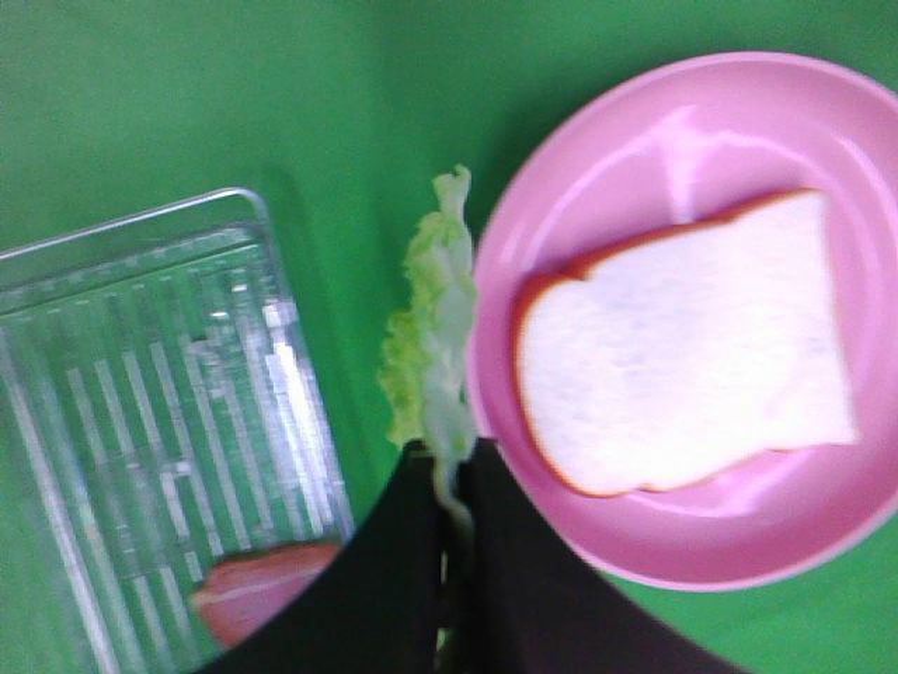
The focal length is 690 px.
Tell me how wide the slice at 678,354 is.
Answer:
I'd say 0.128 metres.
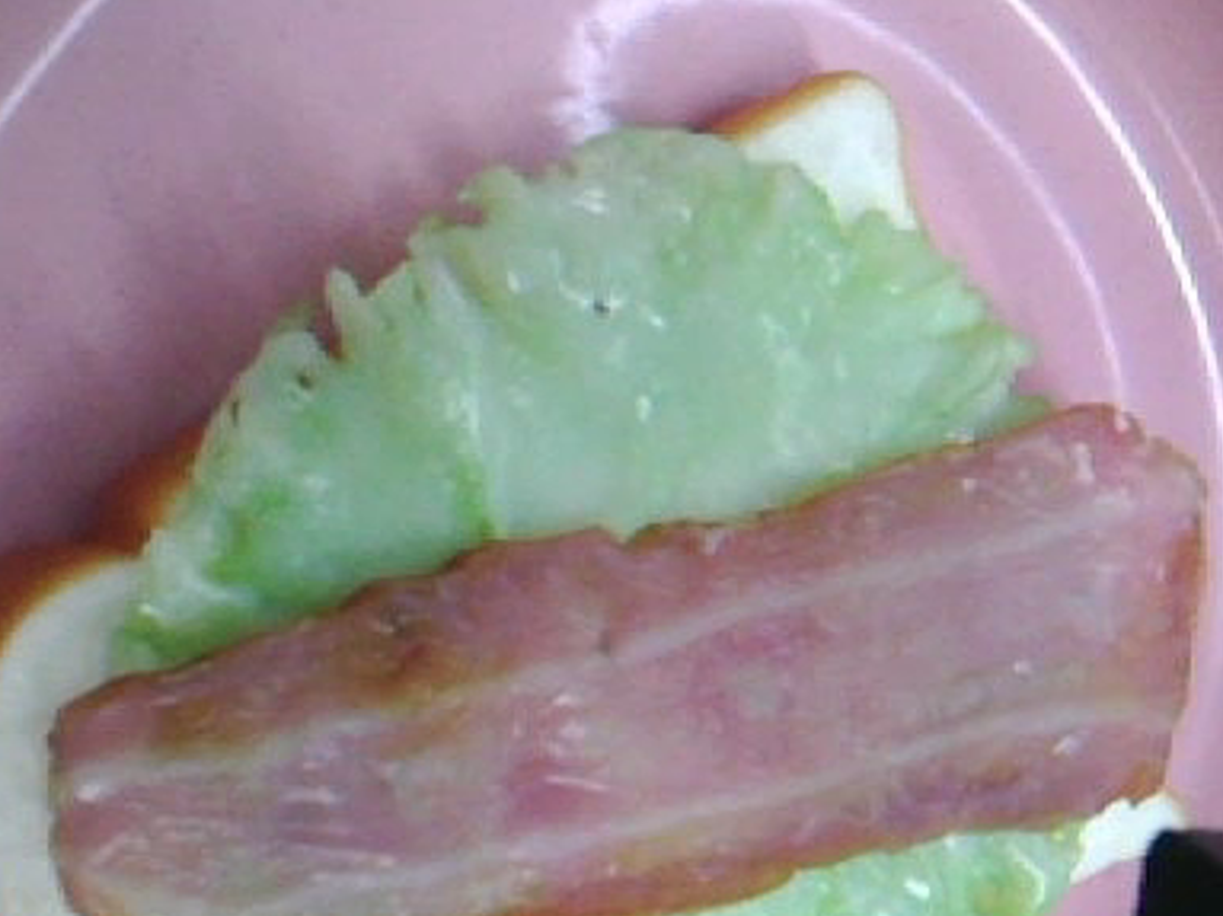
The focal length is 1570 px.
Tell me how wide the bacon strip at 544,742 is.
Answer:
I'd say 0.044 metres.
